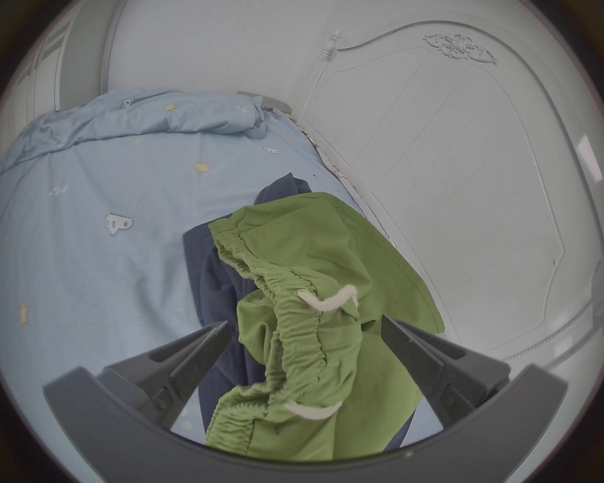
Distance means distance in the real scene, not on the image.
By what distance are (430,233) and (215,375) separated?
452 millimetres

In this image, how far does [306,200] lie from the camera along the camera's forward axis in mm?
209

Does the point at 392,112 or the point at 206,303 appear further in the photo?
the point at 392,112

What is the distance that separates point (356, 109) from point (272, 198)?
1.680ft

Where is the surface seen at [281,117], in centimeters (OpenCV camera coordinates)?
(-9.8, -64.0, 70.7)

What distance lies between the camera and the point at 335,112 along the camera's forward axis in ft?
1.793

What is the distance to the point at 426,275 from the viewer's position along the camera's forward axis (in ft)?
1.055

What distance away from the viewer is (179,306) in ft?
0.484

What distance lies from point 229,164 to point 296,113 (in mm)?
777

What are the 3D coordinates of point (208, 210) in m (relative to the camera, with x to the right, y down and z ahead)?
(-0.148, -0.050, 0.236)

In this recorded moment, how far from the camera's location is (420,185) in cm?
32.3

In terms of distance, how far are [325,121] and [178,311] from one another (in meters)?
0.799

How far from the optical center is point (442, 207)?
283 mm

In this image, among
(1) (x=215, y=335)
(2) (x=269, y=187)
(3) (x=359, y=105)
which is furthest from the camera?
(3) (x=359, y=105)

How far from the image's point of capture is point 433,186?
29.6 cm

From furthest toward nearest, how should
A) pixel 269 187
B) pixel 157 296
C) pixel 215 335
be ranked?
pixel 269 187
pixel 157 296
pixel 215 335

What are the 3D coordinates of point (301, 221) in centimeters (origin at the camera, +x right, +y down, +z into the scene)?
(0.0, -2.4, 19.6)

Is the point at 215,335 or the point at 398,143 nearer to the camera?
the point at 215,335

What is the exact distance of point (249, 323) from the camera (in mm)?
133

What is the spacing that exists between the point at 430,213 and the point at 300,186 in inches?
11.84

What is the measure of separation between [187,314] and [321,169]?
0.489 m

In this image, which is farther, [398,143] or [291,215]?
[398,143]

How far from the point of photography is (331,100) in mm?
557
